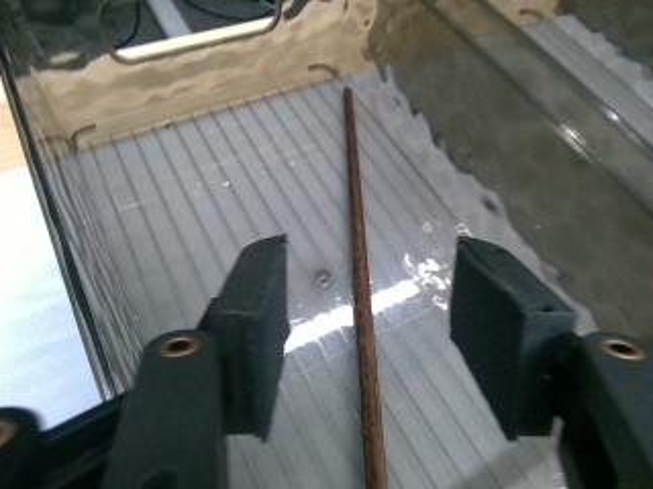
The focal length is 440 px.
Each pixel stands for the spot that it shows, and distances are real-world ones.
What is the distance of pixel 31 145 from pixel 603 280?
187 millimetres

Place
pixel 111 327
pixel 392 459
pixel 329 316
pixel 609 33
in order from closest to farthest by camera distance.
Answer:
pixel 111 327 < pixel 392 459 < pixel 329 316 < pixel 609 33

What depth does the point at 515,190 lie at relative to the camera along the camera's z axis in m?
0.179

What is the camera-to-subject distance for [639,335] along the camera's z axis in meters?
0.151

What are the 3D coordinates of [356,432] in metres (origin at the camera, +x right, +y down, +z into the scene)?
(0.011, 0.069, 0.162)

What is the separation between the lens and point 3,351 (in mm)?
165

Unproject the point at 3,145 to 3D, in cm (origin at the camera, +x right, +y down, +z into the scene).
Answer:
(-16.1, -4.9, 22.1)

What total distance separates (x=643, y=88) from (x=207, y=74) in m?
0.274

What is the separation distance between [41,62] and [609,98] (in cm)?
31.5

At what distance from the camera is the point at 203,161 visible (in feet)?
0.715

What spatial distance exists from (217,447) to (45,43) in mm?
200

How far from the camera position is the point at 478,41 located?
0.573ft

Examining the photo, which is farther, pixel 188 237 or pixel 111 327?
pixel 188 237

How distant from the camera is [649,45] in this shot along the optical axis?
0.915 ft

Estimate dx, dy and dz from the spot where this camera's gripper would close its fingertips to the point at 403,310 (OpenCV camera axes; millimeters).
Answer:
(21, 21, 75)

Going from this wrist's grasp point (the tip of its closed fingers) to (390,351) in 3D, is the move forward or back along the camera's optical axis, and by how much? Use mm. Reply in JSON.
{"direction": "forward", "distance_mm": 65}

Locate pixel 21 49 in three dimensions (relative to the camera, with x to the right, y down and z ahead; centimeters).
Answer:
(-11.9, -7.6, 17.3)

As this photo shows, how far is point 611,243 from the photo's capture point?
149 mm

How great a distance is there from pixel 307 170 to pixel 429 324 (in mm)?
95

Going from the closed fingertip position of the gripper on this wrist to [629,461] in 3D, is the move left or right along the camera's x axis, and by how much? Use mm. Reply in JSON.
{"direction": "right", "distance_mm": 26}

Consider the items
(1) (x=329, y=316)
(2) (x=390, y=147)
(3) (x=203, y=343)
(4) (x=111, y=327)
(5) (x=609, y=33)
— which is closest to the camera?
(3) (x=203, y=343)

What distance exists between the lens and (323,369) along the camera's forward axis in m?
0.173

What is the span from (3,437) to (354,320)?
5.45 inches

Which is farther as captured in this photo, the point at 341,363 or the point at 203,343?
the point at 341,363

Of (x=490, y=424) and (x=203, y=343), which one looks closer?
(x=203, y=343)

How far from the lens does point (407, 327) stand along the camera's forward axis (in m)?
0.184

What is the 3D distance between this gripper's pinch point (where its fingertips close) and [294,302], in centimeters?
7.8
